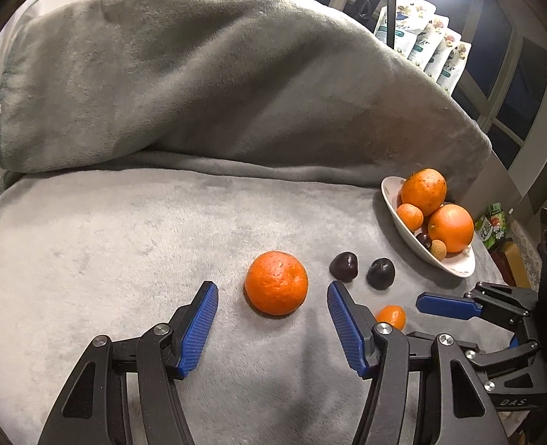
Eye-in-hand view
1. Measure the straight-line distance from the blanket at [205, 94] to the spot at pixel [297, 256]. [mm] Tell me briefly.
roughly 159 millimetres
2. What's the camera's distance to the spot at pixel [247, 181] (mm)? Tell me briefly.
Estimated at 228 millimetres.
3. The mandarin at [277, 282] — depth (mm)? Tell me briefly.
Close to 124 millimetres.
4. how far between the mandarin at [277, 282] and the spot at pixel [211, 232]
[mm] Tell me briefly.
They're about 73 millimetres apart.
